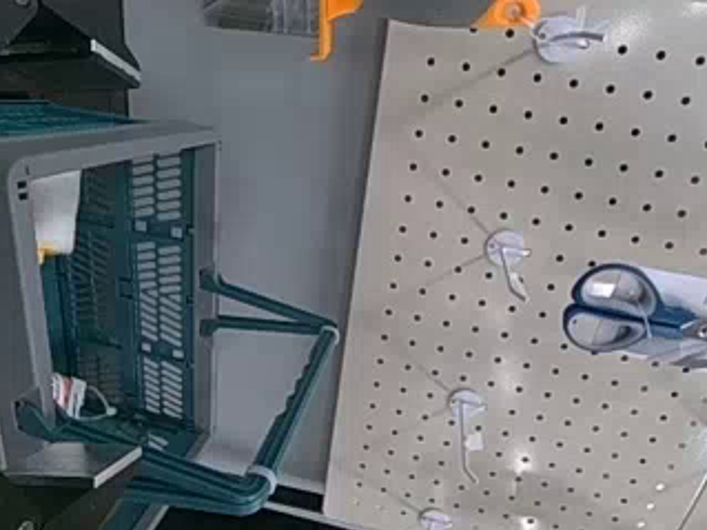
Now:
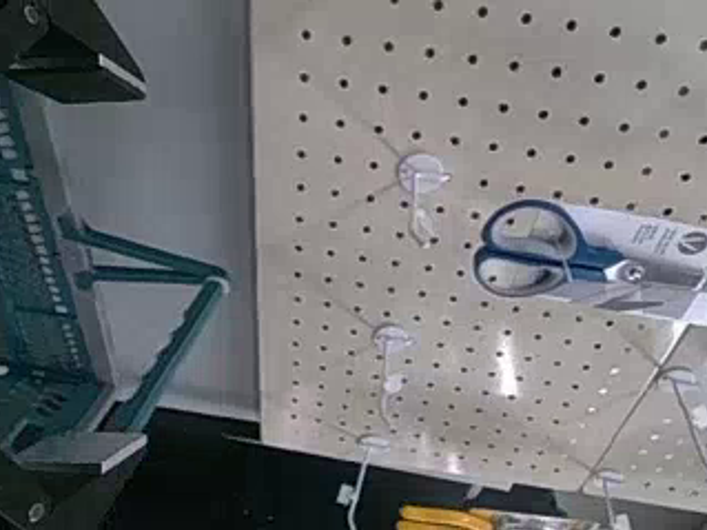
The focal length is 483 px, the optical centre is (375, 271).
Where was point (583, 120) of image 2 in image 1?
[647, 207]
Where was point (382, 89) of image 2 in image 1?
[477, 178]
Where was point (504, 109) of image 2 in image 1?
[579, 196]
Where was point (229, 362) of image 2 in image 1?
[298, 427]
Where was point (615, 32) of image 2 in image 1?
[671, 138]
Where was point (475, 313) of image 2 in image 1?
[546, 380]
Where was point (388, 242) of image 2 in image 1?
[471, 309]
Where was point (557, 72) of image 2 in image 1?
[624, 167]
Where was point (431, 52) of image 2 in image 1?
[520, 149]
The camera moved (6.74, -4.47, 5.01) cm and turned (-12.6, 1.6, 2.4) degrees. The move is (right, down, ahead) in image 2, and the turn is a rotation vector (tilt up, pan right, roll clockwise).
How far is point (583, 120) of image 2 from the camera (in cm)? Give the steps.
Match in image 1: (647, 207)
Lens distortion: small
Corrected for the turn = (647, 207) rotated by (12.6, -1.6, -2.4) degrees = (639, 84)
Shift in x = 639 - 583 = 56 px
Pixels from centre = 639 - 375 = 264 px
Depth = (focal length · move right - pixels from centre · move ahead) / shift = (483 · 6.74 - 264 · 5.01) / 56 = (3255.42 - 1322.64) / 56 = 1932.78 / 56 = 34.5 cm
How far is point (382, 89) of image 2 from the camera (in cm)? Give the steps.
Match in image 1: (477, 178)
Lens distortion: small
Corrected for the turn = (477, 178) rotated by (12.6, -1.6, -2.4) degrees = (463, 58)
Shift in x = 463 - 382 = 81 px
Pixels from centre = 463 - 375 = 88 px
Depth = (focal length · move right - pixels from centre · move ahead) / shift = (483 · 6.74 - 88 · 5.01) / 81 = (3255.42 - 440.88) / 81 = 2814.54 / 81 = 34.7 cm
